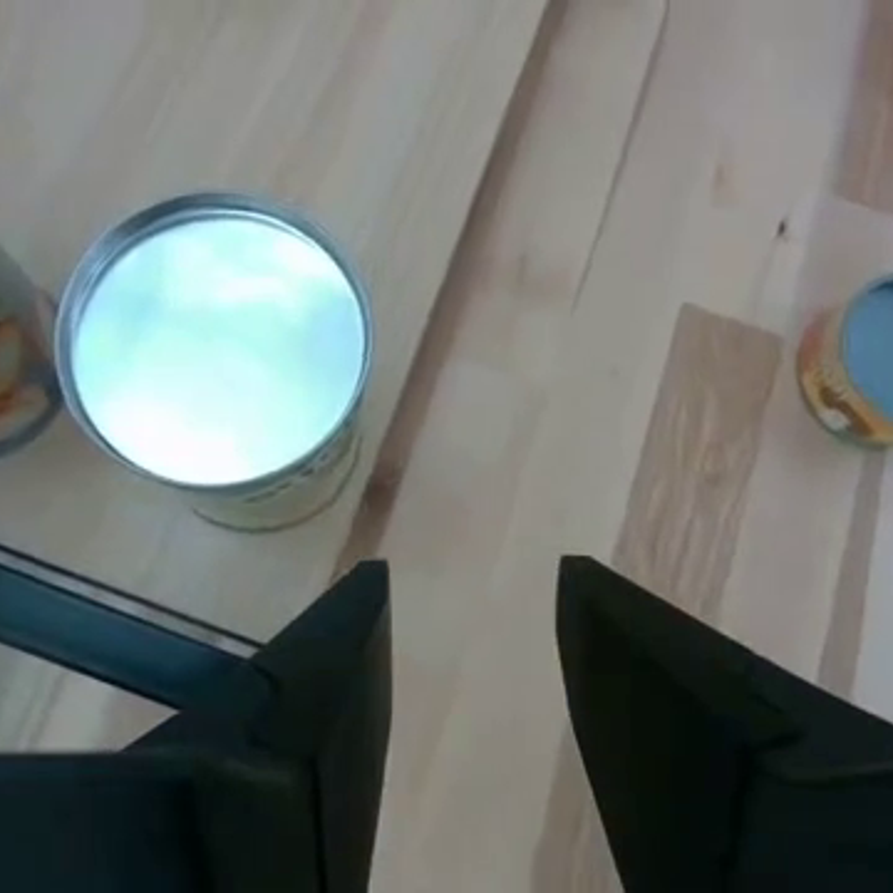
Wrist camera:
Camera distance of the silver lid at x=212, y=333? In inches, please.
7.0
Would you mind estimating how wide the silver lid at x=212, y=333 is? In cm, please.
6.6
